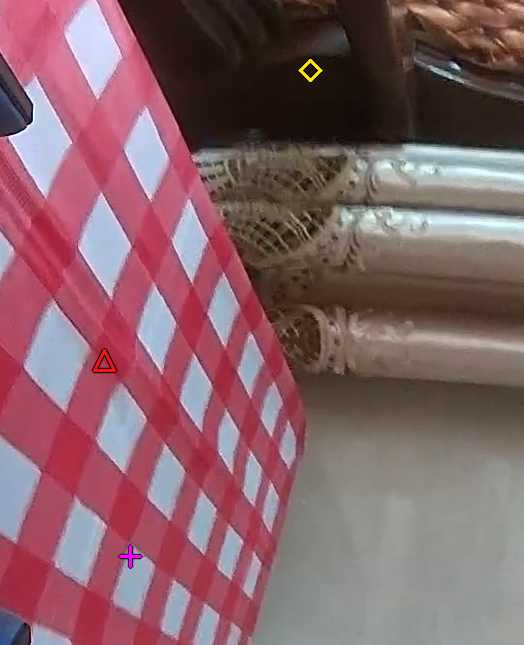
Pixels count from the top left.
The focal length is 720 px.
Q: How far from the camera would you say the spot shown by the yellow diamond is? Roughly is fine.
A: 67 cm.
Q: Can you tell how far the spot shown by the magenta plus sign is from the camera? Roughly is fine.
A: 34 cm.
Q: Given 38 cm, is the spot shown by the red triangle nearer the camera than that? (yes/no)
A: Yes.
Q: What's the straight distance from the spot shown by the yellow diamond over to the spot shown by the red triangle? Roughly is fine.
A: 46 cm.
